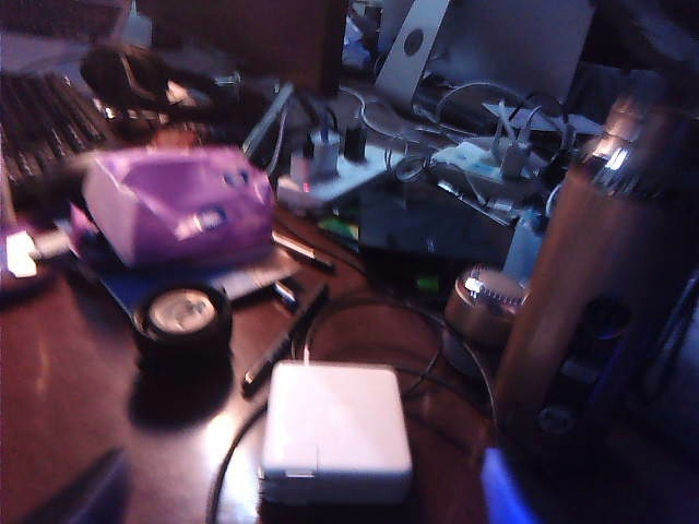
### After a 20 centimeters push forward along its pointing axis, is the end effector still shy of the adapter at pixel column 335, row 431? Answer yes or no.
no

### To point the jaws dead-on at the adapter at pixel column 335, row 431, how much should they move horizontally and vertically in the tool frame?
left: 0.5 centimeters; down: 14.3 centimeters

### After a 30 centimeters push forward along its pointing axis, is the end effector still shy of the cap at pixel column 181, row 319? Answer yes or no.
no

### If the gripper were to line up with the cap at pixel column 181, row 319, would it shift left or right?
left

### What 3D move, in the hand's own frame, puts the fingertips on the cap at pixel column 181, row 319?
left: 11.2 centimeters; down: 12.6 centimeters; forward: 19.9 centimeters

